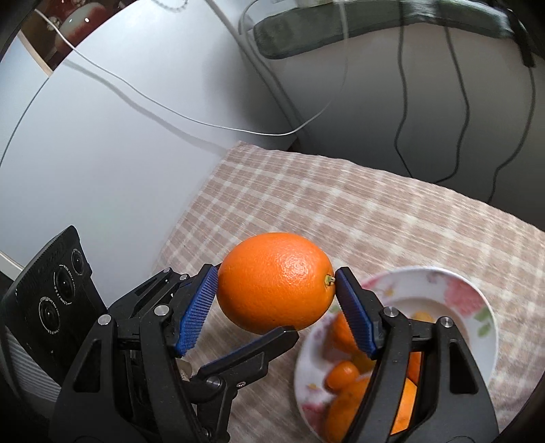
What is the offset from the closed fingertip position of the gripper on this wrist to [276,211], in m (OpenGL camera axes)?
(0.002, 0.042, -0.151)

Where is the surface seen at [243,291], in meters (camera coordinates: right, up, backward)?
(-0.015, -0.038, -0.099)

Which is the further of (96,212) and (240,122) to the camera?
(240,122)

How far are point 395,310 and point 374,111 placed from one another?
345mm

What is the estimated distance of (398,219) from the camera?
196mm

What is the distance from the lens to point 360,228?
0.701 ft

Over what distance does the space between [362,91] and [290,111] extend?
0.708 ft

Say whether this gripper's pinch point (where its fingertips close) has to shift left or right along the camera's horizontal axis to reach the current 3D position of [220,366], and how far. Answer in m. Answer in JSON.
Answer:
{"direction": "left", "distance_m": 0.026}

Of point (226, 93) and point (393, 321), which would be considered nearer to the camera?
point (393, 321)

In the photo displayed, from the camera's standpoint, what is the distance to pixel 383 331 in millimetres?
64

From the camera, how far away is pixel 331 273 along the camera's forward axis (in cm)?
10.8

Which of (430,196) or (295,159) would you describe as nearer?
(430,196)

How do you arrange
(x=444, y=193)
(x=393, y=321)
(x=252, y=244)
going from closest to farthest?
(x=393, y=321), (x=252, y=244), (x=444, y=193)

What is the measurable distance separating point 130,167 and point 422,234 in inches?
16.76

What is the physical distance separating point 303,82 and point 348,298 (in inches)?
15.76

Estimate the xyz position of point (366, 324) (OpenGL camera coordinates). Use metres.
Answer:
(0.036, -0.043, -0.068)

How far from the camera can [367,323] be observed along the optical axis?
68mm

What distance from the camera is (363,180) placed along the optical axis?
237 millimetres

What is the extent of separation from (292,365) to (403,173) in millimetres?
404

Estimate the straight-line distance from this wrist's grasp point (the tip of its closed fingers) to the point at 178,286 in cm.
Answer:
7.6

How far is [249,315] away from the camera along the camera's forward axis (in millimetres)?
98

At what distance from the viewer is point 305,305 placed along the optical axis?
3.74 inches

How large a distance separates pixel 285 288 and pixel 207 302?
0.135 ft

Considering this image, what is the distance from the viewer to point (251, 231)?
284 mm

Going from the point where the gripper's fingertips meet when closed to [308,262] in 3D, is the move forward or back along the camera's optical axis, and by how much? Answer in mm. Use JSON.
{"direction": "back", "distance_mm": 27}

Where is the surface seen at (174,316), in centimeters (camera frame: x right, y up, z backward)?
(-4.0, -4.0, -7.0)

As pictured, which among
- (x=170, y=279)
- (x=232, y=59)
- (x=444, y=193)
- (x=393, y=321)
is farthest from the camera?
(x=232, y=59)
